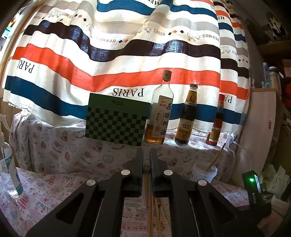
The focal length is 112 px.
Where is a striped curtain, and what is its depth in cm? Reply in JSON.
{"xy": [109, 54], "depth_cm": 36.3}
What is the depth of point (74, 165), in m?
0.316
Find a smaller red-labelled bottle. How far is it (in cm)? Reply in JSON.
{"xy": [215, 126], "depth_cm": 45.0}
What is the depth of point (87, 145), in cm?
31.8
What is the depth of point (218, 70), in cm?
34.7
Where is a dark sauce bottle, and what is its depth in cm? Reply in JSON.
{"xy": [187, 116], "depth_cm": 40.7}
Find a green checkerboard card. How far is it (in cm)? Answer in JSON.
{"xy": [116, 122], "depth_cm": 30.5}
